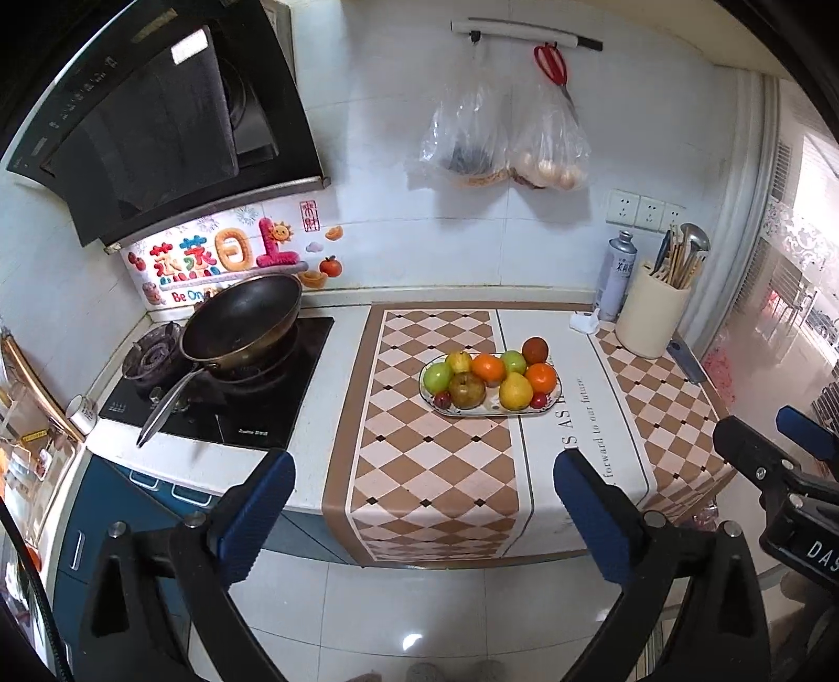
Query: If this photo were placed immediately to the left of another photo, would the pan at [243, 323] be closer to the join than to this photo's outer edge?
(1) yes
(2) no
Result: (2)
Query: To blur out the part of the pan at [243, 323] for privacy, which half of the image should I blur, left or right?
(1) right
(2) left
Result: (2)
